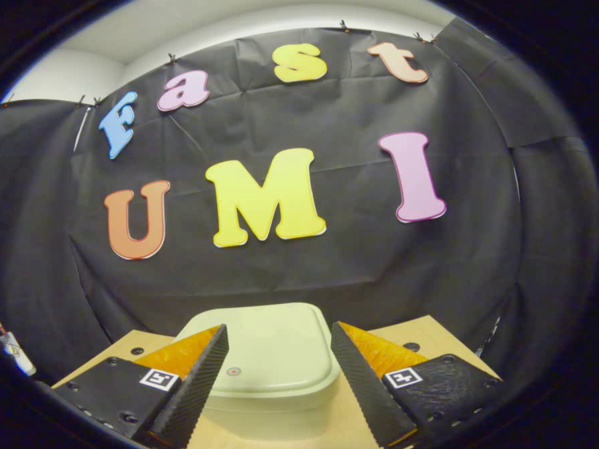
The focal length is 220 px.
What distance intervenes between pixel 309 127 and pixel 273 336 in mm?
633

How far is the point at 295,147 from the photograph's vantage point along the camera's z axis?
2.037 ft

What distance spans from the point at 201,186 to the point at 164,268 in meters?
0.343

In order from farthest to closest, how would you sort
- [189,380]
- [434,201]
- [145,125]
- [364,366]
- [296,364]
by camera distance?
[145,125], [434,201], [296,364], [364,366], [189,380]

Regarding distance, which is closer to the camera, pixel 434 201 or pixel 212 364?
pixel 212 364

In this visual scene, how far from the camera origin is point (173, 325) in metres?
0.605

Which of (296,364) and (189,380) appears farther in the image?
(296,364)

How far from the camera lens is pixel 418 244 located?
1.885ft

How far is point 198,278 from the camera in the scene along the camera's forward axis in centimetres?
62.0

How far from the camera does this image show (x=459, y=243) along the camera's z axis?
1.801ft

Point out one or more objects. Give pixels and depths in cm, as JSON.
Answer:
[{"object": "bin lid", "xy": [268, 352], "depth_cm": 20.3}]

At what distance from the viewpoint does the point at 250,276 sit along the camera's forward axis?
25.12 inches

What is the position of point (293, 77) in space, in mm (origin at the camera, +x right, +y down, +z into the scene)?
(-4, -596, 590)

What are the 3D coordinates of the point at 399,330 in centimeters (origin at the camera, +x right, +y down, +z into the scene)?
(33.5, 38.3, 56.2)

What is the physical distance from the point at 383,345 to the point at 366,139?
2.066 ft

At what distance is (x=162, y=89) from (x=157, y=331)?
1.167 metres

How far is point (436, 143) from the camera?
52.8 centimetres

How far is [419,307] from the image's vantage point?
596 mm
